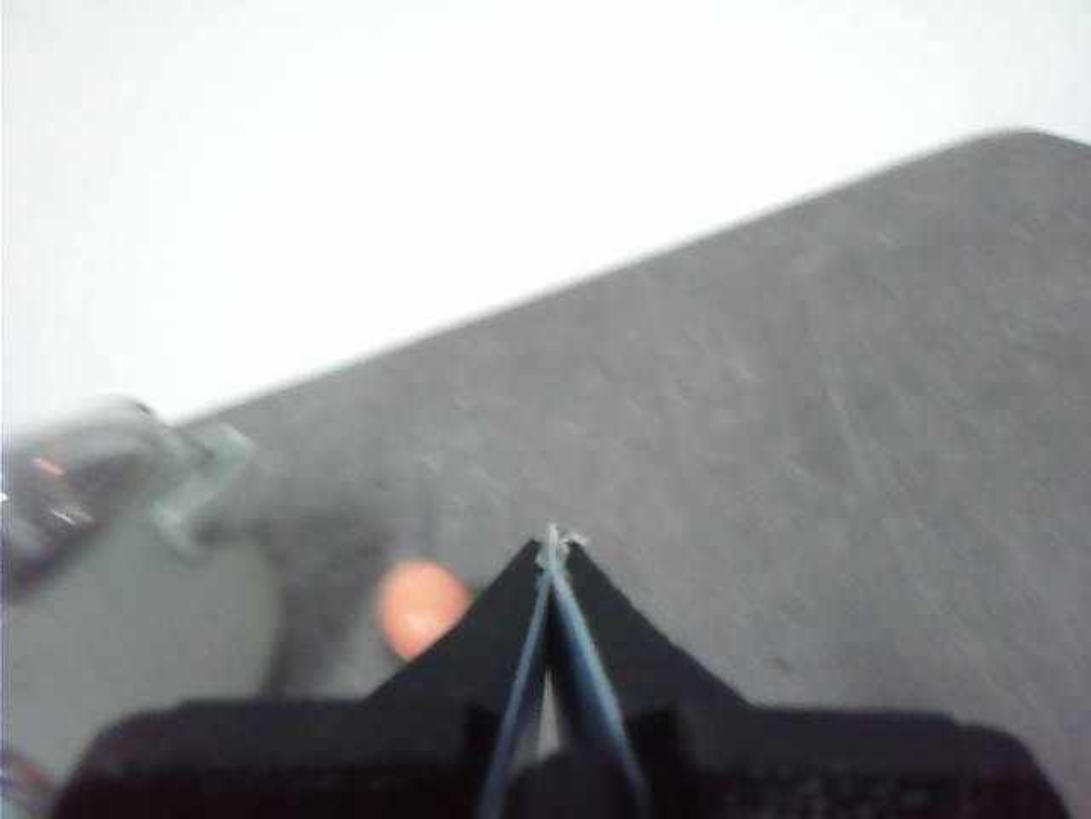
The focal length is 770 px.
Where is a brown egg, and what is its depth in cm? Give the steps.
Pixel: (421, 601)
Endpoints: (383, 630), (450, 573)
Apparent size = √((450 - 383)² + (630 - 573)²) = 88 px
True size ≈ 4.1 cm
Depth = focal length × true size / apparent size = 770 × 4.1 / 88 = 35.9 cm
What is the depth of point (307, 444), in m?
0.659
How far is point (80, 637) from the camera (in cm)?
29.7
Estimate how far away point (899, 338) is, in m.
0.471
